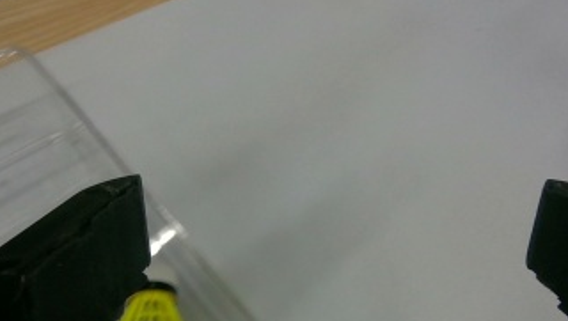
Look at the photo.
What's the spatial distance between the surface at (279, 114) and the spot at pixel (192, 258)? 12.9 centimetres.
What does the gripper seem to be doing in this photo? It seems to be reaching with open jaws near a clear container, perhaps to pick something up or put something down.
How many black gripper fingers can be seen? Two black gripper fingers can be seen.
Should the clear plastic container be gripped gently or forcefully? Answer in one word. Gently
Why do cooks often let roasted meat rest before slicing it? Resting helps the meat hold on to more of its juices when it is cut.
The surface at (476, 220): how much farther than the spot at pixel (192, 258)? 4.3 centimetres.
